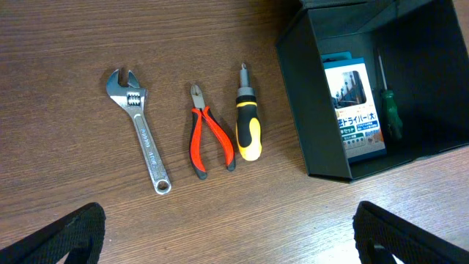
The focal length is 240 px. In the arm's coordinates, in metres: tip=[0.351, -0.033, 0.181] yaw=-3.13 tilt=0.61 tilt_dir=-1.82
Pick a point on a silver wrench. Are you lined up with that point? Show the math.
Silver wrench: pixel (129, 95)
Where the gripper would land, going straight down: (205, 180)
Gap right in the picture: about -0.088 m
Gap up in the picture: about 0.094 m
Picture right, in the arm's axes = (cos(yaw), sin(yaw)) = (cos(-3.13), sin(-3.13)) = (-1.000, -0.012)
Picture up, in the arm's axes = (-sin(yaw), cos(yaw)) = (0.012, -1.000)
Move = gap right * picture right + gap up * picture up = -0.088 * (-1.000, -0.012) + 0.094 * (0.012, -1.000) = (0.089, -0.093) m
Goal = tip + move = (0.351, -0.033) + (0.089, -0.093) = (0.440, -0.126) m
Length of the move = sqrt(0.089^2 + (-0.093)^2) = 0.129 m
Lined up (within 0.02 m)? 0.129 >= 0.02, so no
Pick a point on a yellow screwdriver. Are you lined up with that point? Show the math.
Yellow screwdriver: pixel (248, 125)
Where the gripper would land, going straight down: (205, 180)
Gap right in the picture: about 0.045 m
Gap up in the picture: about 0.063 m
Picture right, in the arm's axes = (cos(yaw), sin(yaw)) = (cos(-3.13), sin(-3.13)) = (-1.000, -0.012)
Picture up, in the arm's axes = (-sin(yaw), cos(yaw)) = (0.012, -1.000)
Move = gap right * picture right + gap up * picture up = 0.045 * (-1.000, -0.012) + 0.063 * (0.012, -1.000) = (-0.044, -0.064) m
Goal = tip + move = (0.351, -0.033) + (-0.044, -0.064) = (0.307, -0.097) m
Length of the move = sqrt((-0.044)^2 + (-0.064)^2) = 0.078 m
Lined up (within 0.02 m)? 0.078 >= 0.02, so no
